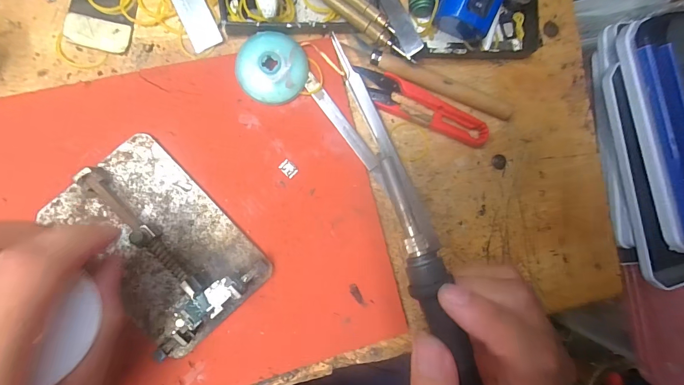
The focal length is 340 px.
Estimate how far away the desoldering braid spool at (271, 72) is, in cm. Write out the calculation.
Edges: (234, 68), (309, 68)
True span ≈ 4.6 cm
Span in pixels = 309 - 234 = 75 px
Depth = focal length × true span / span in pixels = 340 × 4.6 / 75 = 20.9 cm
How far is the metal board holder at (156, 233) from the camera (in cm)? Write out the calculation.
Edges: (83, 167), (225, 319)
True span ≈ 12.1 cm
Span in pixels = √((225 - 83)² + (319 - 167)²) = 208 px
Depth = focal length × true span / span in pixels = 340 × 12.1 / 208 = 19.8 cm
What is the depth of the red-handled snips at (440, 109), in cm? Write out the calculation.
Edges: (355, 71), (486, 125)
True span ≈ 9.7 cm
Span in pixels = √((486 - 355)² + (125 - 71)²) = 142 px
Depth = focal length × true span / span in pixels = 340 × 9.7 / 142 = 23.2 cm
